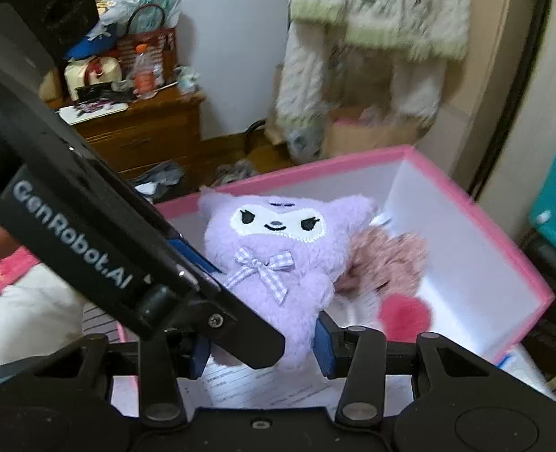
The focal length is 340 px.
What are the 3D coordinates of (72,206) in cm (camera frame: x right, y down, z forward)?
(-4.2, -0.5, 5.9)

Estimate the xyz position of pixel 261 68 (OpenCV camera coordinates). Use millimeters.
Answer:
(-66, -692, 1354)

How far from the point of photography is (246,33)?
121.0 centimetres

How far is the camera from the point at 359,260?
0.29 m

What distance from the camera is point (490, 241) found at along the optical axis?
241mm

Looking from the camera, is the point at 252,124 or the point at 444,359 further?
the point at 252,124

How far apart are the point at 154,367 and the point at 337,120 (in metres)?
1.10

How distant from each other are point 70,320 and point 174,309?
0.60 metres

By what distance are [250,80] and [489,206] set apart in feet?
3.54

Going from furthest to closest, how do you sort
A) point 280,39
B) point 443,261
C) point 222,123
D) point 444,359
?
point 222,123, point 280,39, point 443,261, point 444,359

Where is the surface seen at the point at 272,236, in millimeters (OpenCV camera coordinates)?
(-3, 5, 162)

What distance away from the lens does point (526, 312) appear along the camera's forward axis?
0.684ft

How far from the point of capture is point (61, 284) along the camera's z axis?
21.91 inches

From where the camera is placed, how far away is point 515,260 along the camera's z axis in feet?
0.72

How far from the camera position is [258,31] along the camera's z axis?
1223 mm

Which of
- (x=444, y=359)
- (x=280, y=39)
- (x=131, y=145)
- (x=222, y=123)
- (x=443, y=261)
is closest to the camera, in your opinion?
(x=444, y=359)

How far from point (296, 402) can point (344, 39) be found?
801 millimetres

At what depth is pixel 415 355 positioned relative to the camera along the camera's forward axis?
92 millimetres

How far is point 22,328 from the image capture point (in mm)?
451

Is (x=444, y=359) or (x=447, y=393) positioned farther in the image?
(x=444, y=359)

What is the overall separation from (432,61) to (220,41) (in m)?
0.81

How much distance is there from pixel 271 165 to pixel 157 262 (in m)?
1.48
